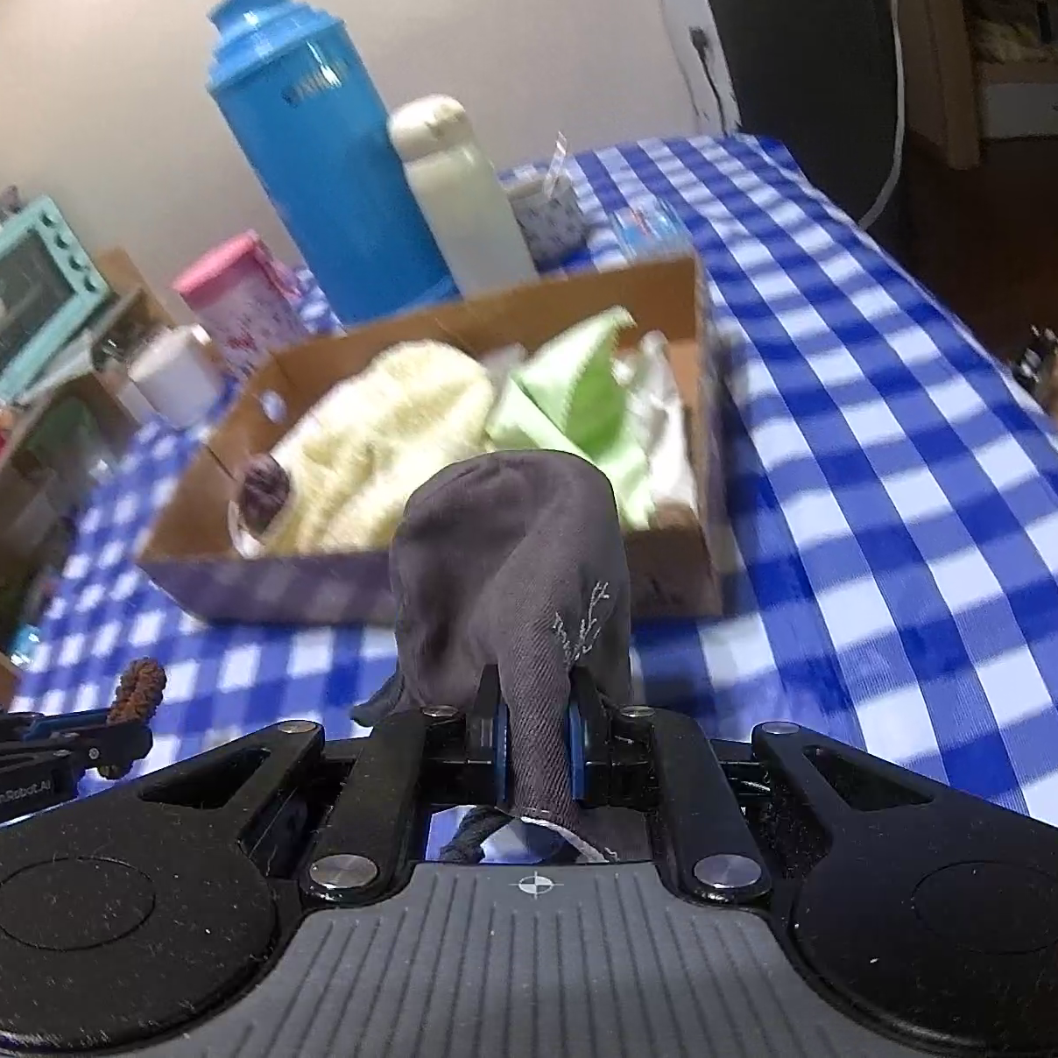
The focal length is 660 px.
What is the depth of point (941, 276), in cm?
153.9
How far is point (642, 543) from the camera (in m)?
0.25
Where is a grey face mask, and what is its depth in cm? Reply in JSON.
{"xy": [509, 569], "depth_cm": 15.1}
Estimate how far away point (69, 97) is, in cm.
87.4
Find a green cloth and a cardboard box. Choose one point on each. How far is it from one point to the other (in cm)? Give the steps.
Green cloth: pixel (562, 399), depth: about 30.8 cm
Cardboard box: pixel (193, 561), depth: about 33.2 cm
Difference across the image: about 22.0 cm
Depth difference = 33.2 - 30.8 = 2.4 cm
Total distance = sqrt(difference across the image^2 + depth difference^2) = sqrt(22.0^2 + 2.4^2) = 22.1 cm
